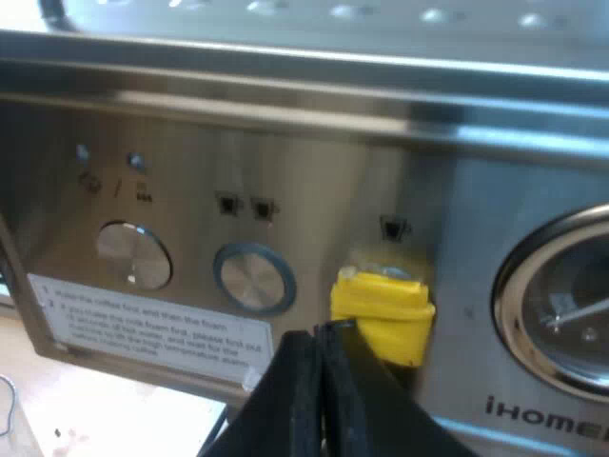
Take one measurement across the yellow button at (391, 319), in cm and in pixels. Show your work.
True size ≈ 2.2 cm
Edge pixels: (330, 307), (430, 328)
Apparent size = √((430 - 330)² + (328 - 307)²) = 102 px
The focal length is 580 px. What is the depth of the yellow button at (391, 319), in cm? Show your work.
Depth = focal length × true size / apparent size = 580 × 2.2 / 102 = 12.5 cm
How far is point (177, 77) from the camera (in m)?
0.12
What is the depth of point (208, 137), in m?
0.12
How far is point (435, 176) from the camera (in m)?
0.11
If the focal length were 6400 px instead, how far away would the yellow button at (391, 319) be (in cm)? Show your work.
Depth = focal length × true size / apparent size = 6400 × 2.2 / 102 = 138.0 cm
